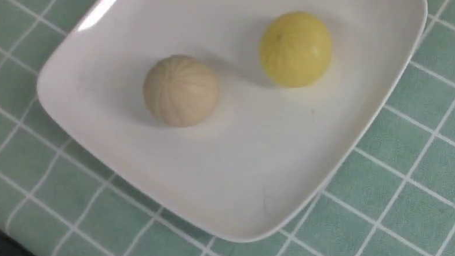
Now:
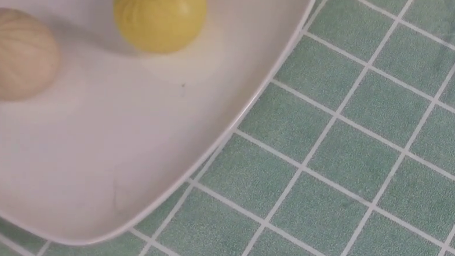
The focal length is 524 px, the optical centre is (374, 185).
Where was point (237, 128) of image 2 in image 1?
[355, 146]
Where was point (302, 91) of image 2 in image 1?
[406, 113]
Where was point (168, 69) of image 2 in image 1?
[299, 97]
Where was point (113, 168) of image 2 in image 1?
[262, 179]
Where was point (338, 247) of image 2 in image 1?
[435, 244]
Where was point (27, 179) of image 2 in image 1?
[199, 187]
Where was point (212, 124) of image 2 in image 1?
[335, 143]
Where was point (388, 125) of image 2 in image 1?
out of view
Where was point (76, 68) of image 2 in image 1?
[230, 97]
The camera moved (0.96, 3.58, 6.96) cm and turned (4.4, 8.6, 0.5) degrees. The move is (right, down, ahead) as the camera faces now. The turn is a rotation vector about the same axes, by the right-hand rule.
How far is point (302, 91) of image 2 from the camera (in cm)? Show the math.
Same point in image 1: (406, 113)
Lens distortion: small
With the camera's turn undone = (406, 113) rotated by (-4.4, -8.6, -0.5) degrees = (327, 154)
Disparity in y = 154 - 91 = 63 px
Pixels from centre = 154 - 185 = -31 px
Depth = (focal length × move down - pixels from centre × move ahead) / disparity = (524 × 3.58 - (-31) × 6.96) / 63 = (1875.92 - (-215.76)) / 63 = 2091.68 / 63 = 33.2 cm
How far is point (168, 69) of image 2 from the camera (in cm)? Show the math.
Same point in image 1: (299, 97)
Lens distortion: small
With the camera's turn undone = (299, 97) rotated by (-4.4, -8.6, -0.5) degrees = (217, 137)
Disparity in y = 137 - 69 = 68 px
Pixels from centre = 137 - 185 = -48 px
Depth = (focal length × move down - pixels from centre × move ahead) / disparity = (524 × 3.58 - (-48) × 6.96) / 68 = (1875.92 - (-334.08)) / 68 = 2210 / 68 = 32.5 cm
